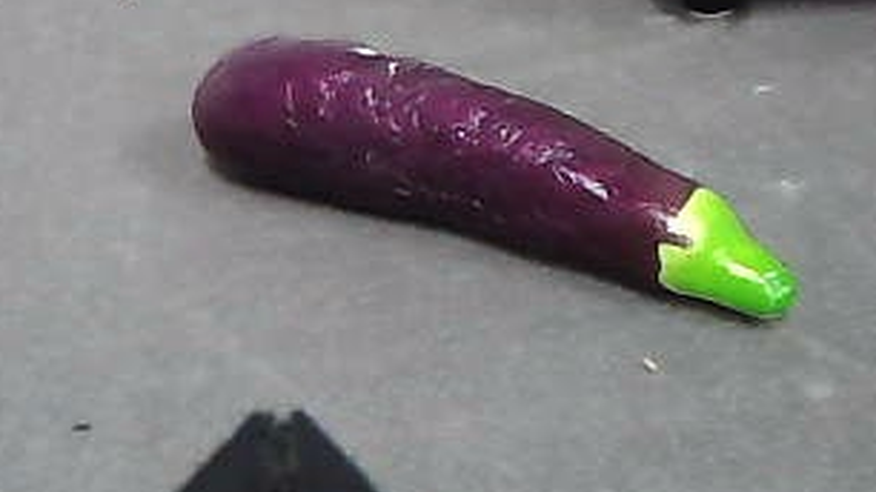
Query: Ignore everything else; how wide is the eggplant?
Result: 39 mm
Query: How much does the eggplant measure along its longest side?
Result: 157 mm
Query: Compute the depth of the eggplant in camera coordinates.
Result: 331 mm
